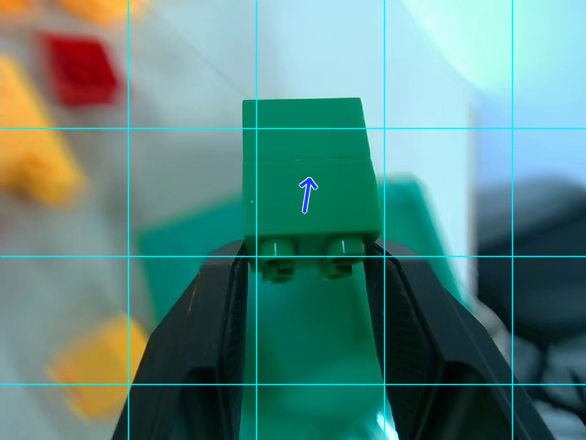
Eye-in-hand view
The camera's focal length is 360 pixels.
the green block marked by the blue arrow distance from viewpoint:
9.2 cm
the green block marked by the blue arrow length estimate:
4.8 cm
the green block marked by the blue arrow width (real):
3.4 cm
